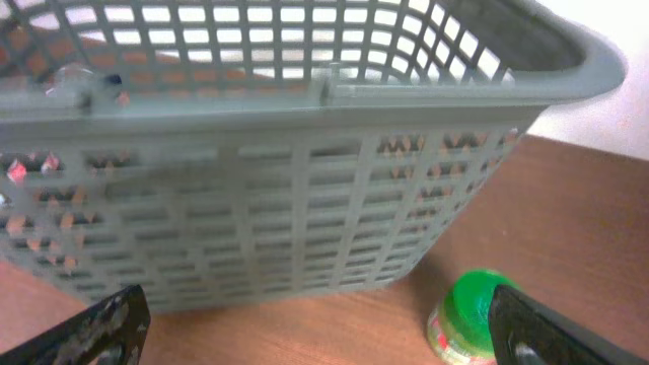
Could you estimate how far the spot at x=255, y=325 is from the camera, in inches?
The camera is 13.3 in from the spot at x=255, y=325.
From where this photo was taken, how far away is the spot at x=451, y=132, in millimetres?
173 mm from the camera.
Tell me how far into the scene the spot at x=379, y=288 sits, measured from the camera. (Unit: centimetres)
Depth: 37.1 cm.
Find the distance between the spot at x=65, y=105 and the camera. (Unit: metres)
Looks like 0.121 m.
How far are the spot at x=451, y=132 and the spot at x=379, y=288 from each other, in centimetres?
About 24.6 cm apart.
